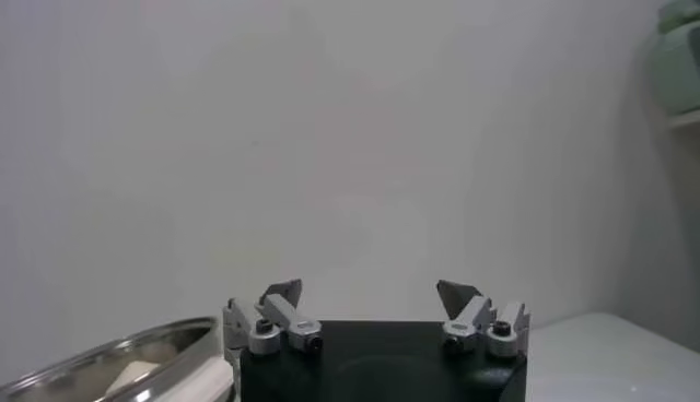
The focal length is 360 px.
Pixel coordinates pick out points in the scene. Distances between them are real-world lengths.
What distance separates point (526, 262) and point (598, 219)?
0.464 ft

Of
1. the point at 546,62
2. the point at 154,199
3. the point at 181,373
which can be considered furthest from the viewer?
the point at 154,199

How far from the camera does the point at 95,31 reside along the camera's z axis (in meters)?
0.674

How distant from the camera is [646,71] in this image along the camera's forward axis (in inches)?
23.70

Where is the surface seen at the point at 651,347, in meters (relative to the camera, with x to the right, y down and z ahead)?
(0.382, 0.183, 0.463)

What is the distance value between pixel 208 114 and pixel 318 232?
294 mm

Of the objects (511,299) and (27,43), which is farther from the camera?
(27,43)

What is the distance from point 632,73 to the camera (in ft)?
1.968

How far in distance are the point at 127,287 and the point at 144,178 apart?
205 millimetres

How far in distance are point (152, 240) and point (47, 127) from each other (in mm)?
292

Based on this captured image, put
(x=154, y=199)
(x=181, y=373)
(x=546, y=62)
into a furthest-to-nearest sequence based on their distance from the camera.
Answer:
1. (x=154, y=199)
2. (x=546, y=62)
3. (x=181, y=373)

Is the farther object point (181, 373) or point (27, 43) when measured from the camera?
point (27, 43)

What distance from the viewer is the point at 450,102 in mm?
622

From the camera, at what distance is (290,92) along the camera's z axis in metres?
0.645

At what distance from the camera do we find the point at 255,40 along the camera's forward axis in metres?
0.651

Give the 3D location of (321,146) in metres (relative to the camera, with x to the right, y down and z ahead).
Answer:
(-0.058, -0.103, 0.641)

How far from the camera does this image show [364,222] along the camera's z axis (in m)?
0.638

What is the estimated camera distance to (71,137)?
0.670 metres

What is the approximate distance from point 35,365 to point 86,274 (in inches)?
7.70

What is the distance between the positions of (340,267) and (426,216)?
17.4 centimetres

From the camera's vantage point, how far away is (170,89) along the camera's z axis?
662mm

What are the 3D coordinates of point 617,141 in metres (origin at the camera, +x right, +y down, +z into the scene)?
(0.444, -0.108, 0.605)
